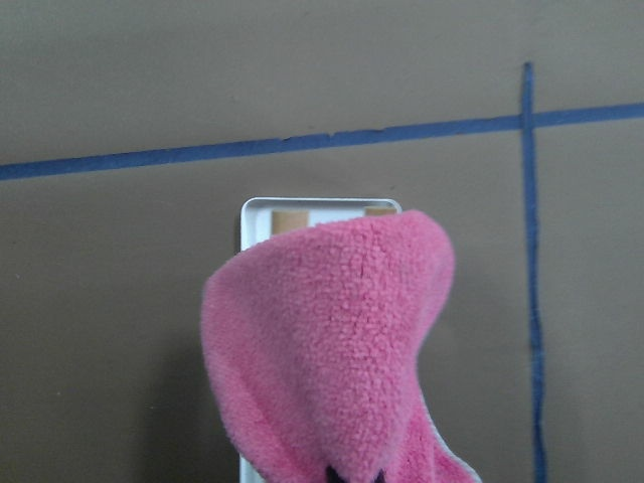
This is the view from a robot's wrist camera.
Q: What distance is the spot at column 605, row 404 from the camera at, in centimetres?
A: Somewhere near 34.2 centimetres.
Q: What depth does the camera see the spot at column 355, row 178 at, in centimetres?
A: Maybe 31.8 centimetres.
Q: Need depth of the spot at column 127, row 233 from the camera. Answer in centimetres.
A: Roughly 31.6 centimetres.
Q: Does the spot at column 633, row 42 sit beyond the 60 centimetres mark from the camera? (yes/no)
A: no
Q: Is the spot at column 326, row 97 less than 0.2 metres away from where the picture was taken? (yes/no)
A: no
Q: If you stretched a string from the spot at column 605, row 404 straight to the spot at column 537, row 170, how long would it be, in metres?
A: Close to 0.180 metres.
